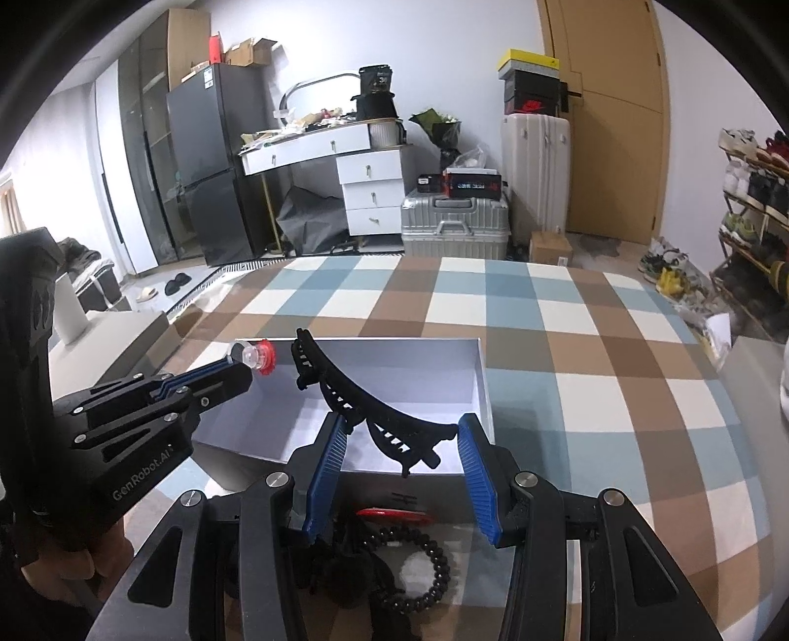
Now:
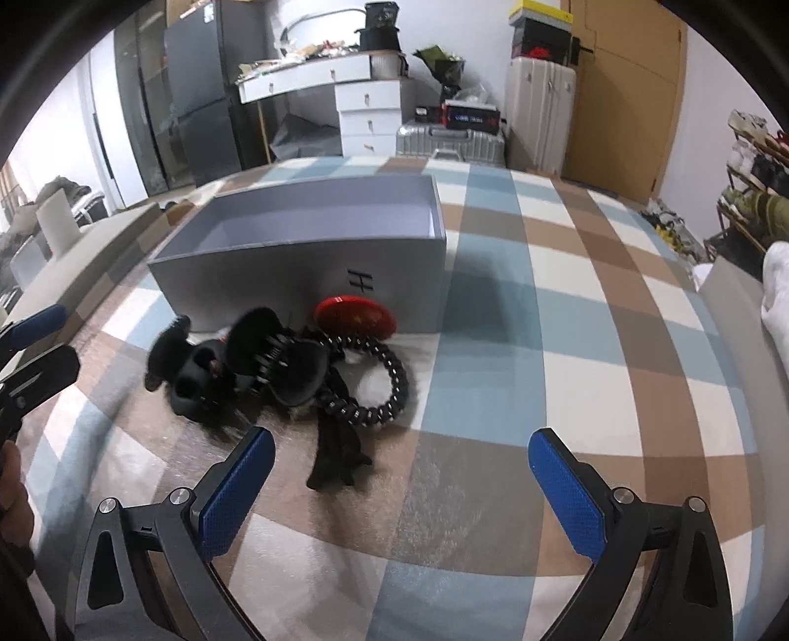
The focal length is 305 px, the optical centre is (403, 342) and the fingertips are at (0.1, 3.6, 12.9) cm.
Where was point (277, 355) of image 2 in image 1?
[329, 572]
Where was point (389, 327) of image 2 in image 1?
[429, 522]
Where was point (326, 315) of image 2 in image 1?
[370, 519]
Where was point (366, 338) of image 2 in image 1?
[408, 530]
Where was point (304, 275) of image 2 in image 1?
[347, 485]
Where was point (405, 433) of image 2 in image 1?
[448, 608]
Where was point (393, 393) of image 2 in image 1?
[436, 579]
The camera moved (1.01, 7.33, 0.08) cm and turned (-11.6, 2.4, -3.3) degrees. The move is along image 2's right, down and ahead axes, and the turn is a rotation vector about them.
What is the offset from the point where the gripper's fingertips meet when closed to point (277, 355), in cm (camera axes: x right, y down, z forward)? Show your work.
In image 1: (329, 572)
Lens distortion: too large to triangulate
Depth ≈ 12.3 cm
Right of the camera ≈ -5.4 cm
Down from the camera ≈ 0.6 cm
From the fingertips = (right, down, depth) − fingertips = (-5.4, 0.6, 12.3) − (0.1, 3.6, 12.9) = (-5.5, -3.0, -0.6) cm
Between the fingers? no
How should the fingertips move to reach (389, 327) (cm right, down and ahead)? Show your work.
In image 1: (429, 522)
Lens distortion: too large to triangulate
Depth ≈ 15.9 cm
Right of the camera = (x − centre x) × depth ÷ focal length = (389 − 403) × 15.9 ÷ 305 = -0.7 cm
Down from the camera = (y − centre y) × depth ÷ focal length = (327 − 342) × 15.9 ÷ 305 = -0.8 cm
From the fingertips = (right, down, depth) − fingertips = (-0.7, -0.8, 15.9) − (0.1, 3.6, 12.9) = (-0.8, -4.4, 3.0) cm
Between the fingers? no
